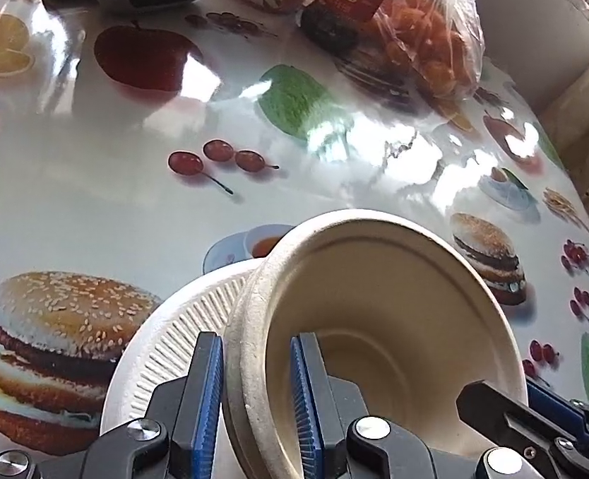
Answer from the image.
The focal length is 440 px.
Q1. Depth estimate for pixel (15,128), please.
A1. about 20.1 cm

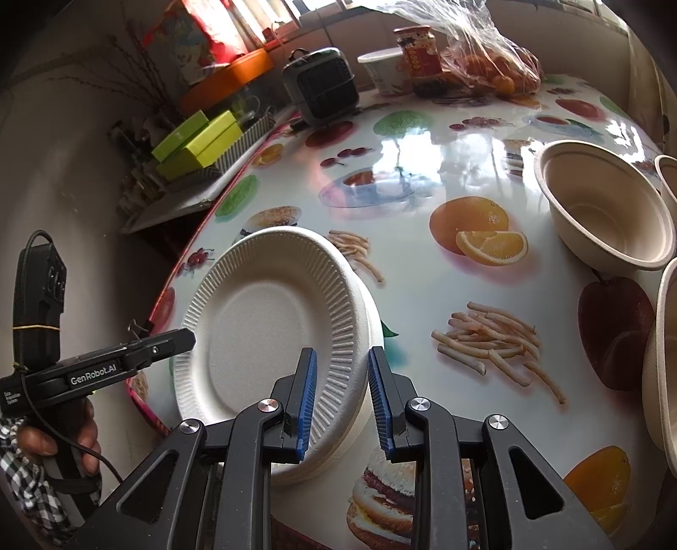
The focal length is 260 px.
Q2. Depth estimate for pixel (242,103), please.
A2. about 54.0 cm

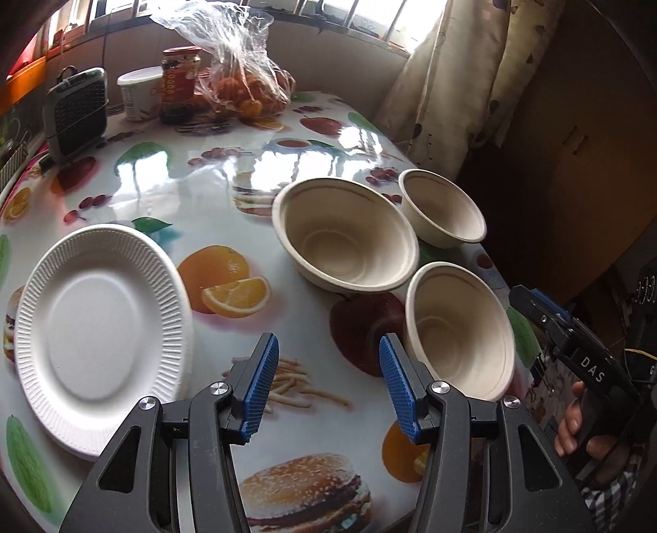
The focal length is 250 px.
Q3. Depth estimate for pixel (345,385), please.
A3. about 17.9 cm

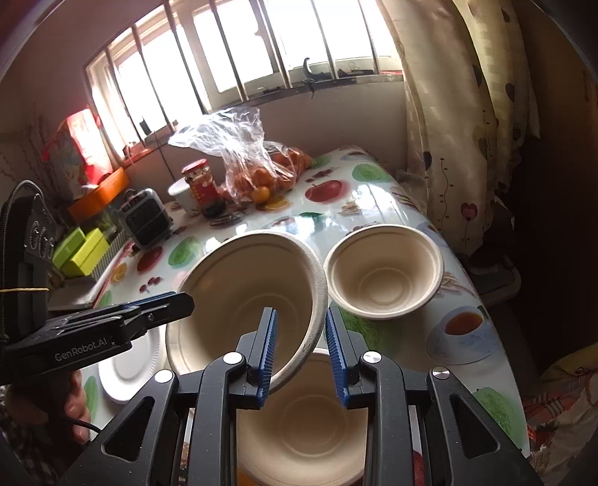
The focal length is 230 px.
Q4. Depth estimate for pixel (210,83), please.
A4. about 57.9 cm

